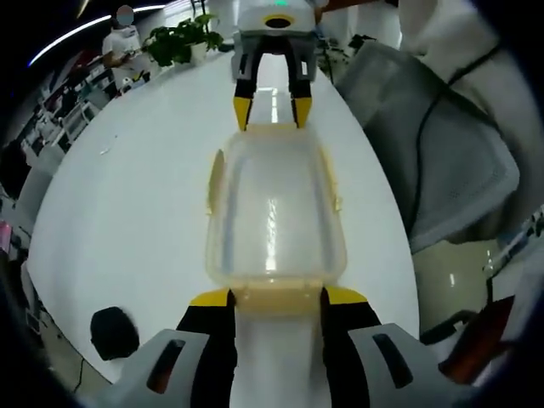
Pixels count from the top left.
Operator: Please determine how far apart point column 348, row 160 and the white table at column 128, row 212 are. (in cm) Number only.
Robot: 33.0
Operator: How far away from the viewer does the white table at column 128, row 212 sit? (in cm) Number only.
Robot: 19.9
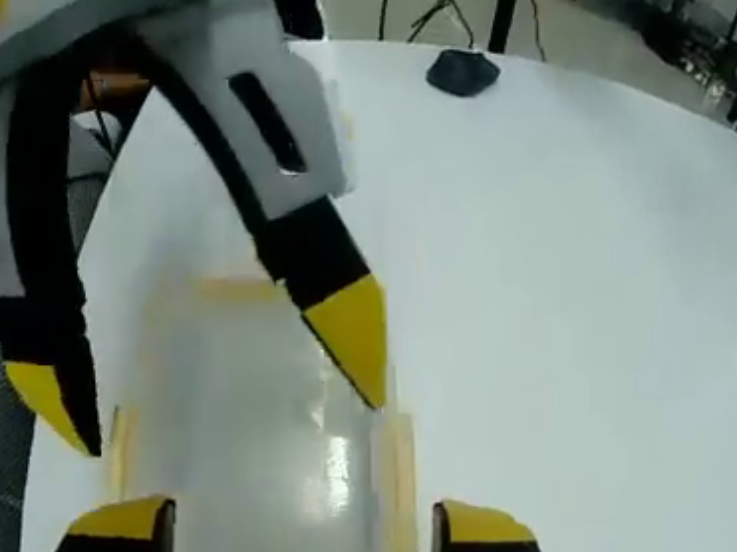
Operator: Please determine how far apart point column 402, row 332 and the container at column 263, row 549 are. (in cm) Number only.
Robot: 14.8
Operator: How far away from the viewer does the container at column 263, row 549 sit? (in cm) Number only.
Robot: 17.5
